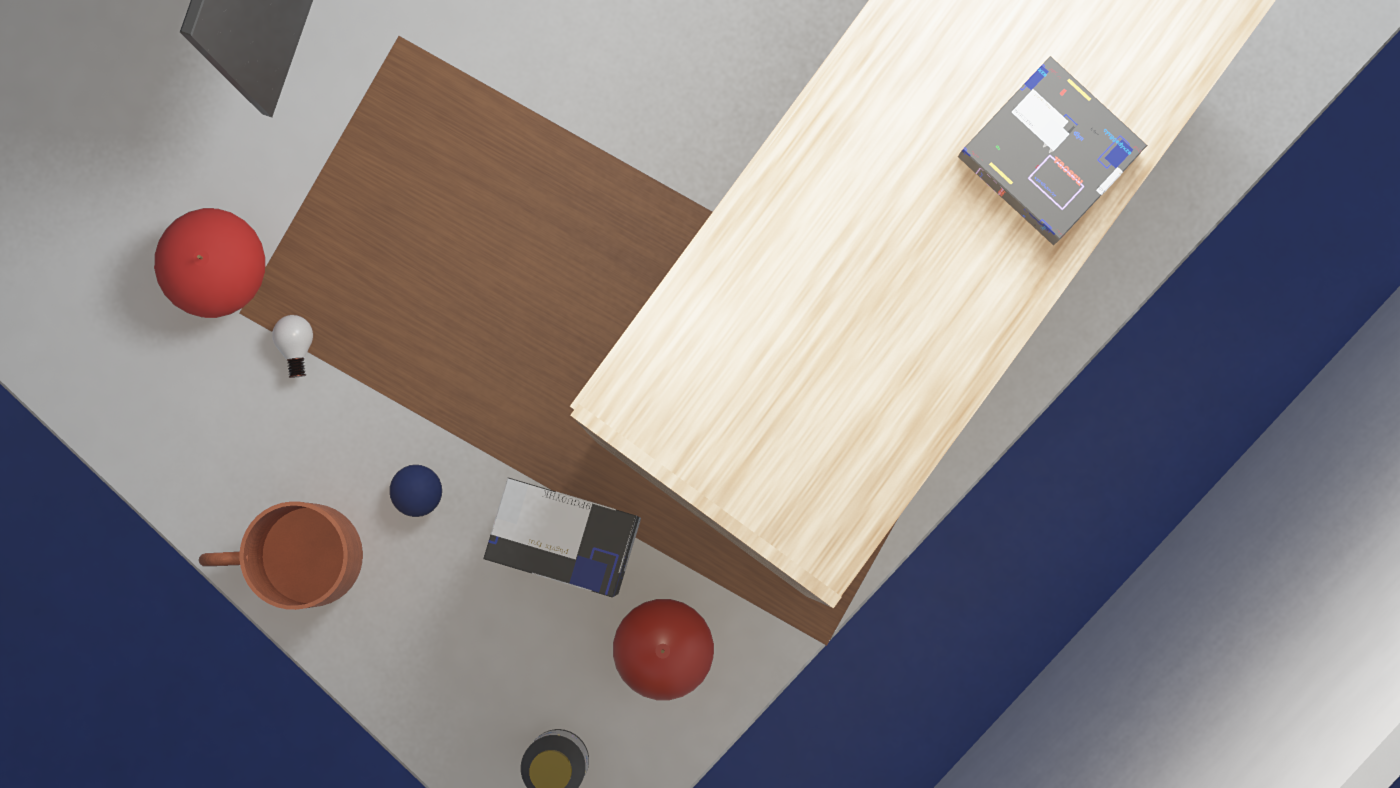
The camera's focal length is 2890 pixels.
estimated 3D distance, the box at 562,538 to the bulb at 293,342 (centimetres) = 29
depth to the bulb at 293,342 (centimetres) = 218
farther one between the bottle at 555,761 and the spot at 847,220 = bottle at 555,761
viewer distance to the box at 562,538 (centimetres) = 204
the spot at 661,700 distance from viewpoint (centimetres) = 219
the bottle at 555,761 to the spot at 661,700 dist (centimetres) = 14
